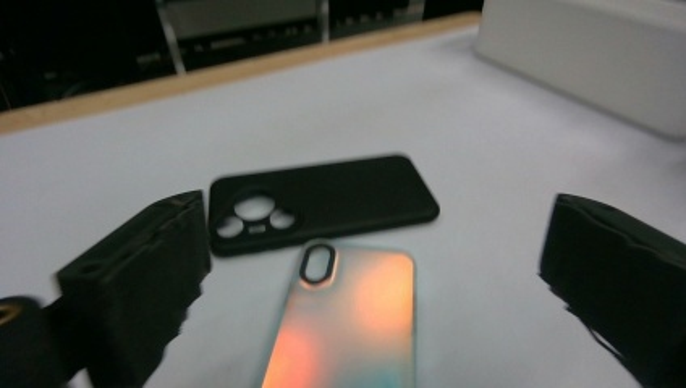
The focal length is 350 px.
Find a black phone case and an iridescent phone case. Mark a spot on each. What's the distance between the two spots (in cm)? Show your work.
Black phone case: at (353, 198), depth ≈ 26.2 cm
Iridescent phone case: at (343, 345), depth ≈ 18.7 cm
Difference in the image plane ≈ 7.8 cm
Depth difference = 26.2 − 18.7 = 7.5 cm
Straight-line distance = √(difference in the image plane² + depth difference²) = √(7.8² + 7.5²) = 10.8 cm
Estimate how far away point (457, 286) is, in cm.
21.9
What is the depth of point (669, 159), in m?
0.323
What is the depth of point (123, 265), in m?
0.060
